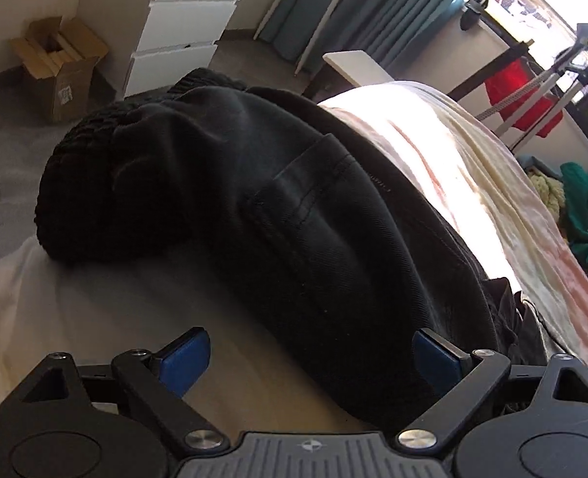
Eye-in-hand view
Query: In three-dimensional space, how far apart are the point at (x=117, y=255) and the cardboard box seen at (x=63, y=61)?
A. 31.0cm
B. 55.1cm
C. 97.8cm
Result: C
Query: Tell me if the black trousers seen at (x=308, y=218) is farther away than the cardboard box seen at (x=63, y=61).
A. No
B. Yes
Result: A
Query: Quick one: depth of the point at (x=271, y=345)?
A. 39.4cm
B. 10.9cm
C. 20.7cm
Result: C
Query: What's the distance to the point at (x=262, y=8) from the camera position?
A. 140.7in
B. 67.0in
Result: B
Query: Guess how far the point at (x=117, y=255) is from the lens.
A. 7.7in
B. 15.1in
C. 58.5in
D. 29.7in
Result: A
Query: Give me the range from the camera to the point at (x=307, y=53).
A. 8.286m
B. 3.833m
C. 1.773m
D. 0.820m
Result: C
